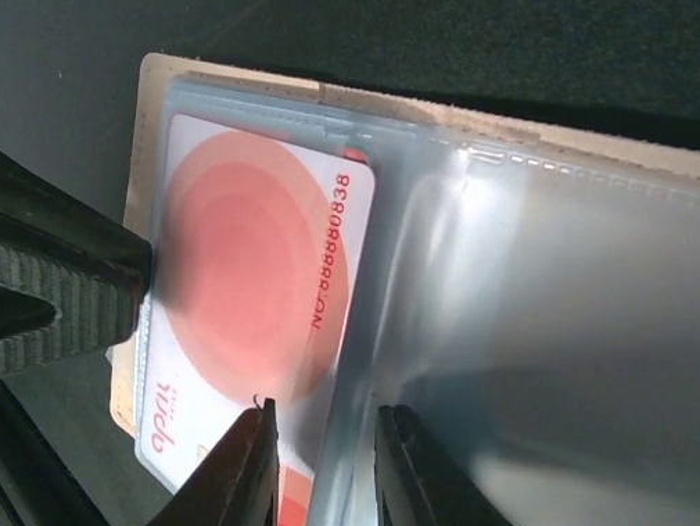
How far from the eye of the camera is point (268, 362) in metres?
0.102

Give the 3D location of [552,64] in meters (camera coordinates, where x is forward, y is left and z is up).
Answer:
(0.076, -0.028, 0.028)

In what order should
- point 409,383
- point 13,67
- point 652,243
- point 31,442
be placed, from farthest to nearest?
point 31,442 → point 13,67 → point 409,383 → point 652,243

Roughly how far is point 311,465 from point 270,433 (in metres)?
0.020

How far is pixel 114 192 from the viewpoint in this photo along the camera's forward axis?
0.152 meters

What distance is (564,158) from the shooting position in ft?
0.240

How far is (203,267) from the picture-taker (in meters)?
0.111

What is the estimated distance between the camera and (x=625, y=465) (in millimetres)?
75

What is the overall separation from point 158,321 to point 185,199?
0.031m

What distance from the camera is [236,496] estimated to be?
0.062 meters

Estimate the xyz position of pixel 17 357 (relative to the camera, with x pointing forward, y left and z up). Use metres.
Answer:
(0.104, 0.067, -0.019)

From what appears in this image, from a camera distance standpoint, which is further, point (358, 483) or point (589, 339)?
point (358, 483)

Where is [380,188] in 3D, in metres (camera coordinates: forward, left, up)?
(0.085, -0.005, 0.012)

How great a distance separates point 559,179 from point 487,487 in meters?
0.047

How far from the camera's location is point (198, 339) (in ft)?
0.376

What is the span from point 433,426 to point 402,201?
36 millimetres

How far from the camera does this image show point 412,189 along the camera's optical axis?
84 millimetres

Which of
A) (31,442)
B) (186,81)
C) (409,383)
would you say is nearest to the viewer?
(409,383)

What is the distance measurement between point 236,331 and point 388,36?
0.202ft

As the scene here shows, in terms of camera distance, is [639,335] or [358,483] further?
[358,483]

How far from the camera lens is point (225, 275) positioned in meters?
0.107

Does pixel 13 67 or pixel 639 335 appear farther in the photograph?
pixel 13 67

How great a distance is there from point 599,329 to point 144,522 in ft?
0.487
